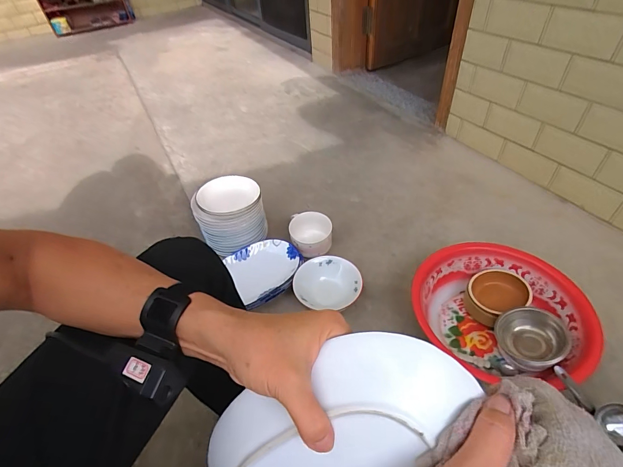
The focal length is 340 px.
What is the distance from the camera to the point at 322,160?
1432 mm

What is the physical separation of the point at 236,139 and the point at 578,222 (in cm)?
137.6

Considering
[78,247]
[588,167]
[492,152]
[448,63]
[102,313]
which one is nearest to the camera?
[102,313]

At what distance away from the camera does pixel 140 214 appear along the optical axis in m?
1.373

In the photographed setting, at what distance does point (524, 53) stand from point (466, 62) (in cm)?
21.9

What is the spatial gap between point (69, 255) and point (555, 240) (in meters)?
1.144

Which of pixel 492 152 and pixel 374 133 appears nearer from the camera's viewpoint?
pixel 492 152

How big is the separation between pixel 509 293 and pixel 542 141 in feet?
2.092

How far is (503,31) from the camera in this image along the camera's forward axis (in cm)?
114.8

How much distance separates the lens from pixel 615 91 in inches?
36.53

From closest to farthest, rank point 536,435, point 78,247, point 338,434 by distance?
point 536,435 → point 338,434 → point 78,247

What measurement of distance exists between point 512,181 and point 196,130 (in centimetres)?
143.9

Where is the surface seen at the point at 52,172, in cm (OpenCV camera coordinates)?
(-125.1, -29.8, 162.7)

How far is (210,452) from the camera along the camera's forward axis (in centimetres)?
31.4

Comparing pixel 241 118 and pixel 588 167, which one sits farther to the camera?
pixel 241 118

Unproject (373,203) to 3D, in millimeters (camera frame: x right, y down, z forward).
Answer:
(223, -109, 1211)

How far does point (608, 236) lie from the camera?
0.999 metres

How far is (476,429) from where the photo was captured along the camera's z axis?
221 mm

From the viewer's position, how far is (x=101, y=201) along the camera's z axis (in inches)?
57.71

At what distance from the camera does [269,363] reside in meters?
0.246

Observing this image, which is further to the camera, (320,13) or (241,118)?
(320,13)

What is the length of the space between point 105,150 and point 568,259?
201.3 cm

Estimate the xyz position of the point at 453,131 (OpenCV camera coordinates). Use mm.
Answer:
(617, -446, 1470)
